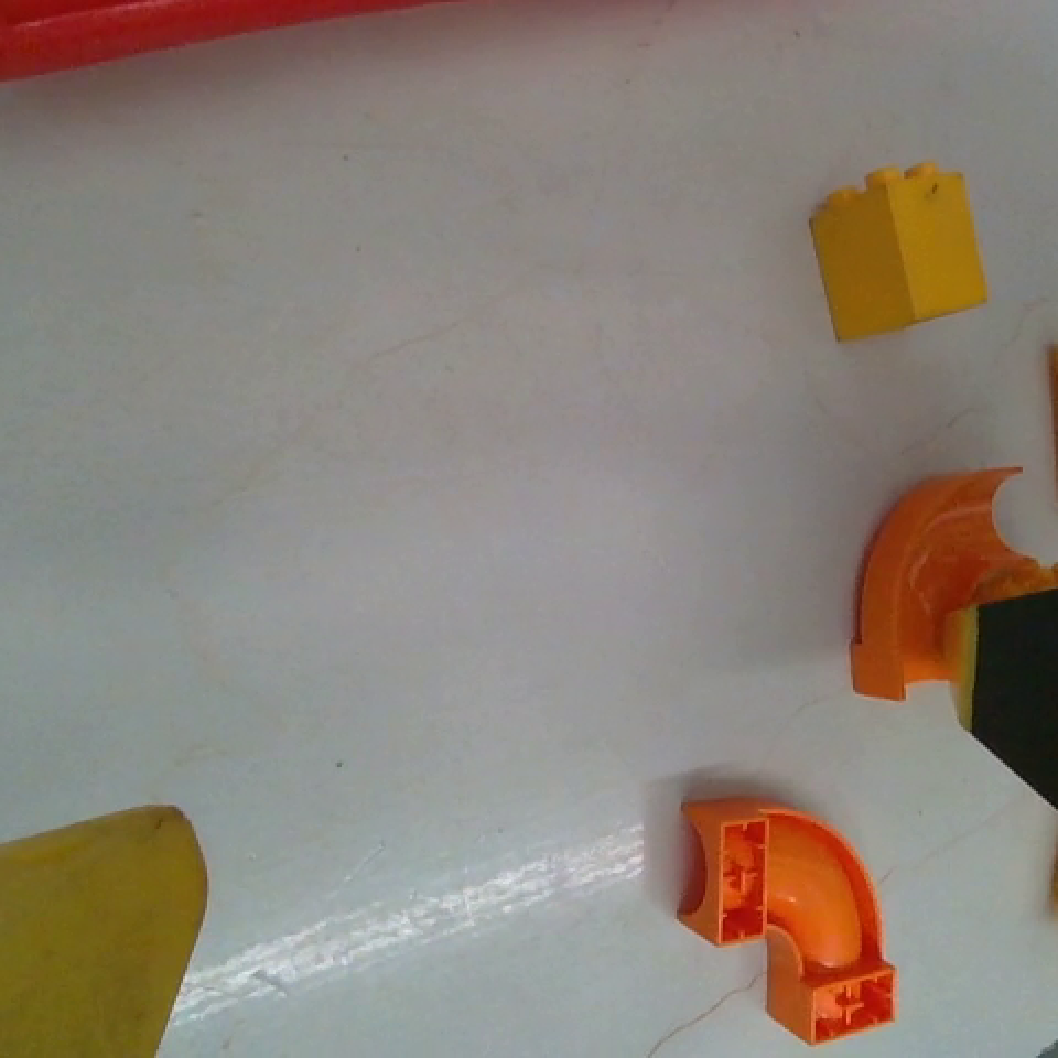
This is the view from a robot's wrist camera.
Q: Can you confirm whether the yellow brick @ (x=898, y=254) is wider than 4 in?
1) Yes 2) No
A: 2)
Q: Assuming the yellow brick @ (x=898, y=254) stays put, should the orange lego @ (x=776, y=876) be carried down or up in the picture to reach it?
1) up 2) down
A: 1)
